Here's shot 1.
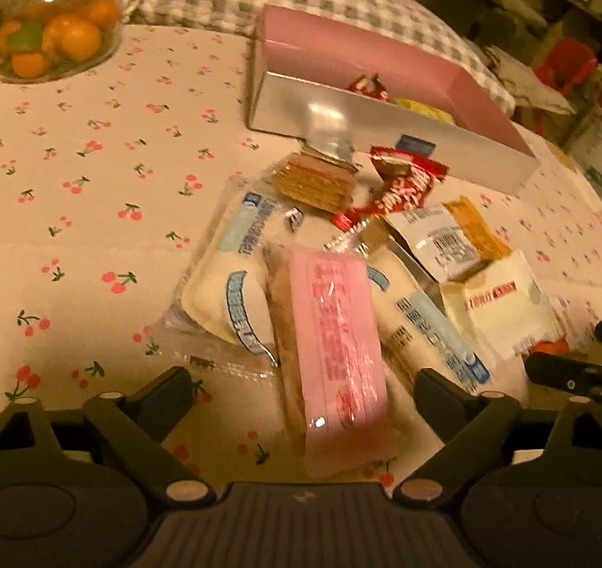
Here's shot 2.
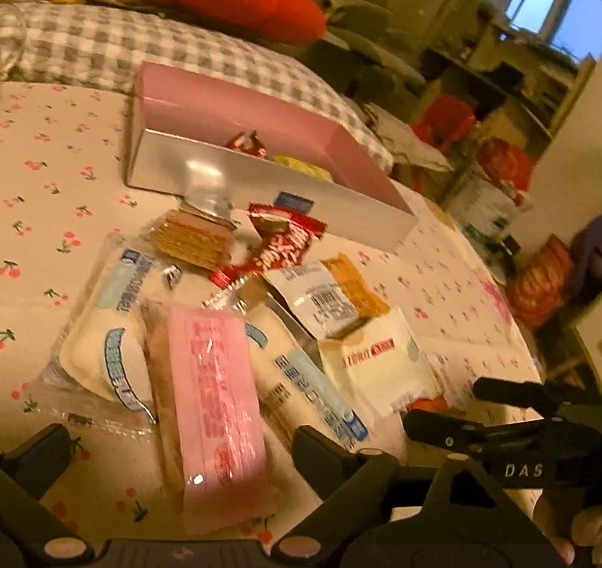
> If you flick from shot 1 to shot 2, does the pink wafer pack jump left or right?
Left.
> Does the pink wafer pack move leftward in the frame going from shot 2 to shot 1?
No.
